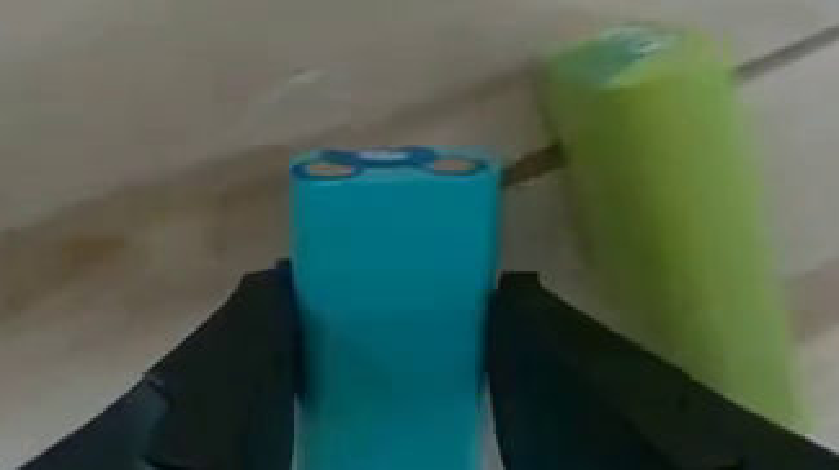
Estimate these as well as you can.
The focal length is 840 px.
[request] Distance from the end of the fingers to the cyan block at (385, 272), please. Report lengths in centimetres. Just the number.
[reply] 1.7
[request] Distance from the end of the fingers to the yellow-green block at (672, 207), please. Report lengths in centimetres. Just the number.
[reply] 3.6
